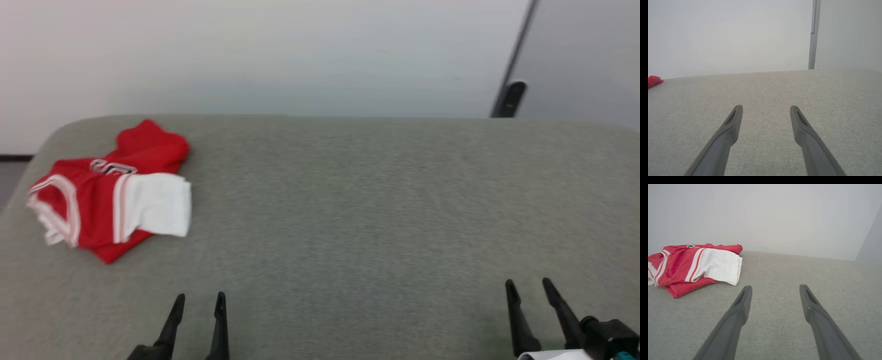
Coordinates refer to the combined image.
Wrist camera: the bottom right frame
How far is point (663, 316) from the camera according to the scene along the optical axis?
223mm

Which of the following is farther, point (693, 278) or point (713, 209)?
point (713, 209)

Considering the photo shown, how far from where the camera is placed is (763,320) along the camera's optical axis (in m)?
0.214

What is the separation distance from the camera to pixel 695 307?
238 millimetres

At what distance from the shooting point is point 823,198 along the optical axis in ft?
1.697

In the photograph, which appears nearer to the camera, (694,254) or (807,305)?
(807,305)

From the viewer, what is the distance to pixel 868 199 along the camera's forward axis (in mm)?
497

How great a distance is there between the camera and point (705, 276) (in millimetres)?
278

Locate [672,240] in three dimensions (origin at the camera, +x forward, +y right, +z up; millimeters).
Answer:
(684, -498, 169)

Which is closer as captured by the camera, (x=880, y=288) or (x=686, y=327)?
(x=686, y=327)

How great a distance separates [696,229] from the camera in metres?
0.643

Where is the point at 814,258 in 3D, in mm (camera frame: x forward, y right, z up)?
(417, 176, 46)

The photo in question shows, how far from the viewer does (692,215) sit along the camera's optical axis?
23.87 inches

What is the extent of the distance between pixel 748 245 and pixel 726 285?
0.426 metres

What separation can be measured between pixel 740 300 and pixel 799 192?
1.943 ft

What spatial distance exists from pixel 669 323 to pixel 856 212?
0.785m

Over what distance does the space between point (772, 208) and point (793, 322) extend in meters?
0.525
